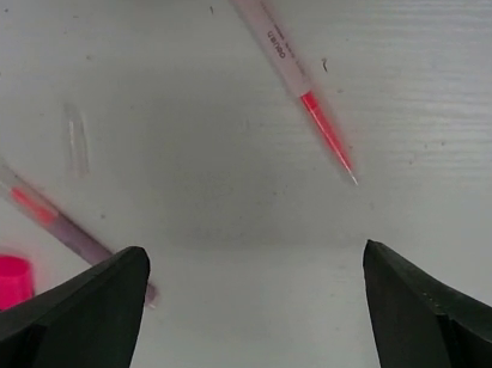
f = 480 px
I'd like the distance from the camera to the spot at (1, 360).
0.07 m

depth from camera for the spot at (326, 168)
0.23 m

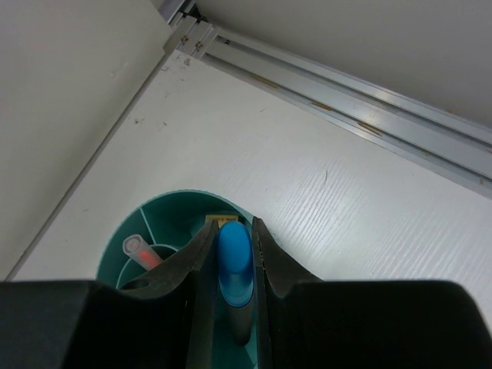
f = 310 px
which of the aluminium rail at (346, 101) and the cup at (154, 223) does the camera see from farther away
the aluminium rail

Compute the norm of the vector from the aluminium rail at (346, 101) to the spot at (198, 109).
0.17 m

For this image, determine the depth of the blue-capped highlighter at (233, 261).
0.12 m

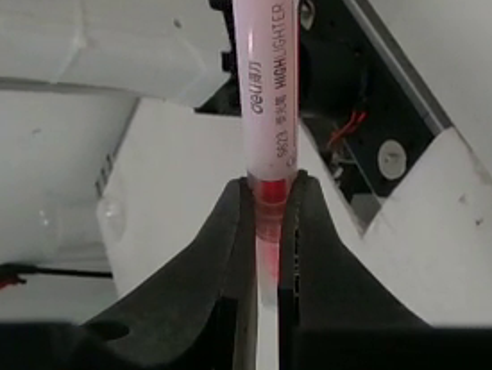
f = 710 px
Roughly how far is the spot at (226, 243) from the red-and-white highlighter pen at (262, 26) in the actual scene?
0.03 m

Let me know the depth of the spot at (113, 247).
1.05 m

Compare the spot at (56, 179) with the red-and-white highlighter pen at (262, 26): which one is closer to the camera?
the red-and-white highlighter pen at (262, 26)

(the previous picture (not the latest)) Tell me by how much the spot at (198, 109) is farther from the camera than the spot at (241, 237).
0.24 m

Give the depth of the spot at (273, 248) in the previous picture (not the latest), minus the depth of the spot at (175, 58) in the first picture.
-0.11 m

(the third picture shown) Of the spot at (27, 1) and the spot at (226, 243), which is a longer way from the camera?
the spot at (27, 1)

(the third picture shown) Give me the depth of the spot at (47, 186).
1.10 m

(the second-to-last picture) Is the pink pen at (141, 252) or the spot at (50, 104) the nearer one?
the pink pen at (141, 252)

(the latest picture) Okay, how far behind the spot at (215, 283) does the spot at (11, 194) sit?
0.99 m

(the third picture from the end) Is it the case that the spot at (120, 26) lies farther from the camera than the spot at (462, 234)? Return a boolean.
false

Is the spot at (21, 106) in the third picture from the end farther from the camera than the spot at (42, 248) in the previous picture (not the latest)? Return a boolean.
false

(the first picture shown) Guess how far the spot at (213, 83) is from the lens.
0.21 m

